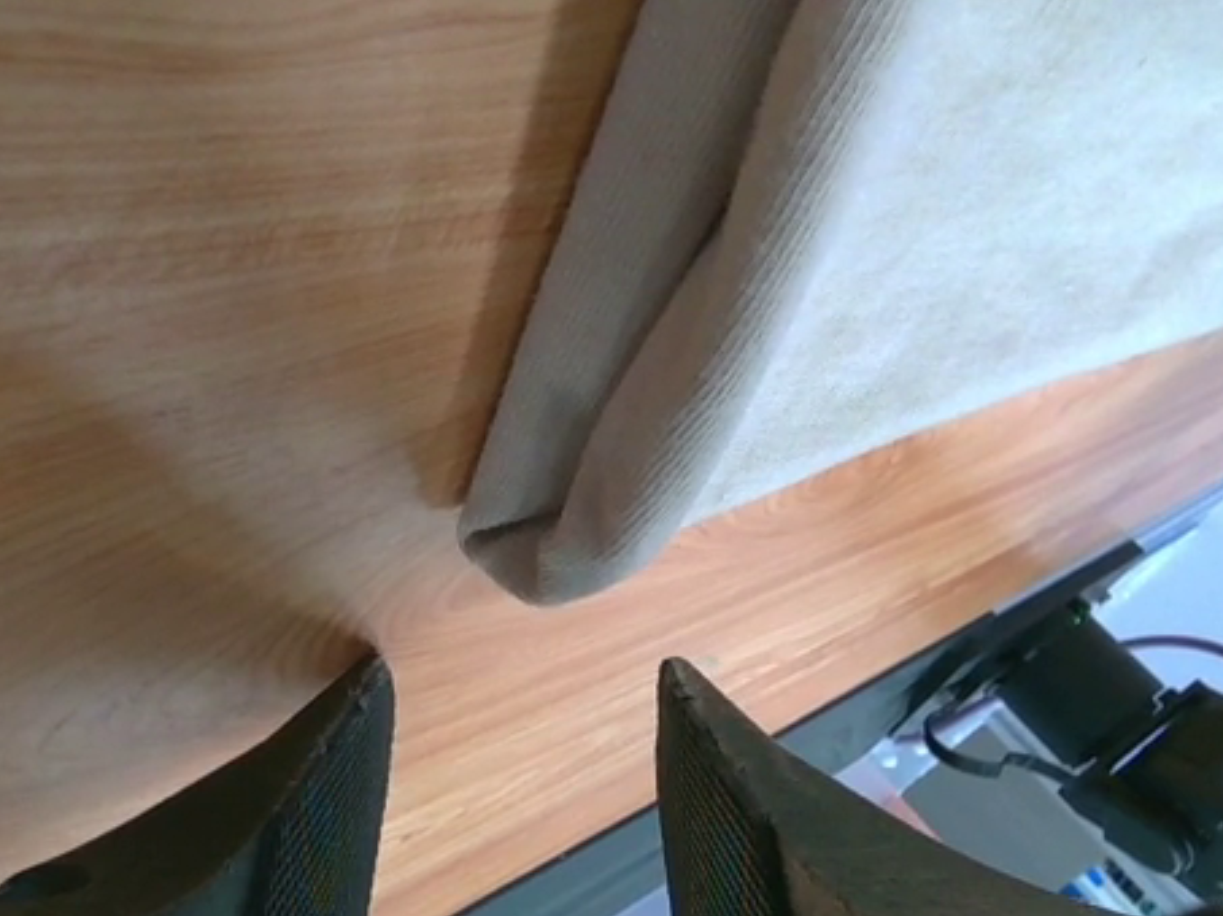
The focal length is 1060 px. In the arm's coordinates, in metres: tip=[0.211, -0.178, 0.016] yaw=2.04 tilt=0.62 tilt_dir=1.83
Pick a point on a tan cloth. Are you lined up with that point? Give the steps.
Tan cloth: pixel (948, 147)
Where the gripper would land if it went straight down: (470, 615)
Error right in the image ≈ 0.057 m
Error up in the image ≈ 0.065 m
Image right, in the arm's axes = (cos(yaw), sin(yaw)) = (cos(2.04), sin(2.04)) = (-0.452, 0.892)
Image up, in the arm's axes = (-sin(yaw), cos(yaw)) = (-0.892, -0.452)
Move = error right × image right + error up × image up = 0.057 × (-0.452, 0.892) + 0.065 × (-0.892, -0.452) = (-0.084, 0.021) m
Target = tip + move = (0.211, -0.178) + (-0.084, 0.021) = (0.127, -0.157) m
Distance to move = √((-0.084)² + 0.021²) = 0.087 m
Lined up (within 0.02 m)? 0.087 ≥ 0.02, so no
